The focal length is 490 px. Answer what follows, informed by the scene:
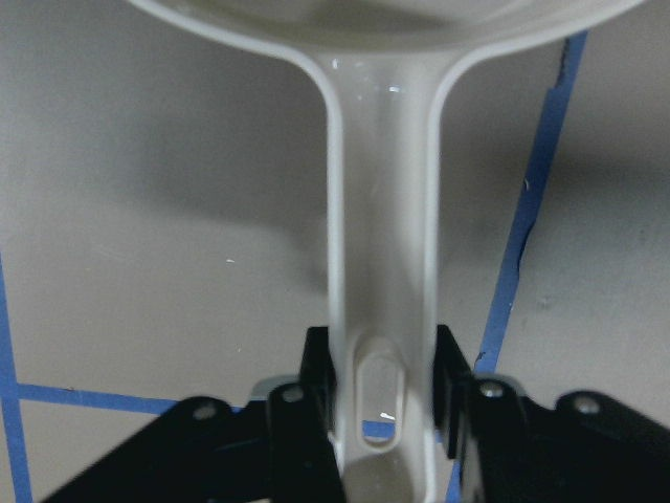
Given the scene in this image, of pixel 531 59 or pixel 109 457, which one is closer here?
pixel 109 457

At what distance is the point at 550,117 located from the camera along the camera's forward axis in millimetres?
202

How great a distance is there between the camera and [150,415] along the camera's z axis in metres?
0.250

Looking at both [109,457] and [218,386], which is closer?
[109,457]

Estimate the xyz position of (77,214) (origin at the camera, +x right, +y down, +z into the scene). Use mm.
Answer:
(-116, -15, 214)

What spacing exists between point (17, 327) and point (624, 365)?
11.62 inches

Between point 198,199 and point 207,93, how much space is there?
45 millimetres

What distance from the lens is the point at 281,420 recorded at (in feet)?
0.326

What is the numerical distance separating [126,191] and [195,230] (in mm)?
33

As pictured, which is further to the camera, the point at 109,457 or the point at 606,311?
the point at 606,311

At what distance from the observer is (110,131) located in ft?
0.664

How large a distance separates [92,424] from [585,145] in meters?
0.271

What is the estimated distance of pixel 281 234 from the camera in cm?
21.7

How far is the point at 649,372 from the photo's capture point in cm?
24.3

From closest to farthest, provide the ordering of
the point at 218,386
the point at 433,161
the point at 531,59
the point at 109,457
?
the point at 109,457 → the point at 433,161 → the point at 531,59 → the point at 218,386

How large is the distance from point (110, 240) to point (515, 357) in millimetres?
198

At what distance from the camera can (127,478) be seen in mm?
85

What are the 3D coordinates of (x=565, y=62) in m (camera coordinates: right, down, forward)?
(0.089, -0.074, 0.195)

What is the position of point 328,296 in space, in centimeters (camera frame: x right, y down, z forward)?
(-0.7, 2.2, 22.8)

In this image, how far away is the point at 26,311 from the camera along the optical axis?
0.753 feet

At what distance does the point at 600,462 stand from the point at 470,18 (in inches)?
5.60

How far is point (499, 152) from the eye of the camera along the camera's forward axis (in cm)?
20.6

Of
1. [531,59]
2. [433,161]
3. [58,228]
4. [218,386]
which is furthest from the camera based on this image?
[218,386]
